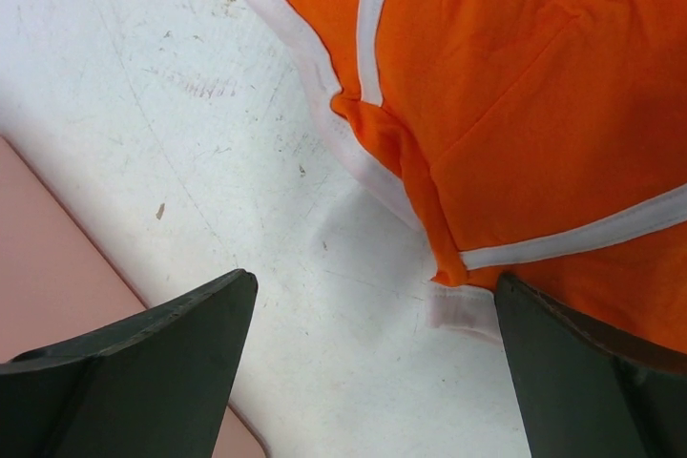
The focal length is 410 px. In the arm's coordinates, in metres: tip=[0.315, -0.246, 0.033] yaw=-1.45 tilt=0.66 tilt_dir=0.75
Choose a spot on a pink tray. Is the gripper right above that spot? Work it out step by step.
Pink tray: pixel (32, 259)
Going straight down, the gripper lands at: (397, 259)
Gap right in the image ≈ -0.206 m
Gap up in the image ≈ -0.026 m
Image right, in the arm's axes = (cos(yaw), sin(yaw)) = (cos(-1.45), sin(-1.45)) = (0.121, -0.993)
Image up, in the arm's axes = (-sin(yaw), cos(yaw)) = (0.993, 0.121)
Move = gap right × image right + gap up × image up = -0.206 × (0.121, -0.993) + (-0.026) × (0.993, 0.121) = (-0.051, 0.201) m
Target = tip + move = (0.315, -0.246) + (-0.051, 0.201) = (0.264, -0.045) m
Distance to move = √((-0.051)² + 0.201²) = 0.207 m
Lined up (within 0.02 m)? 0.207 ≥ 0.02, so no
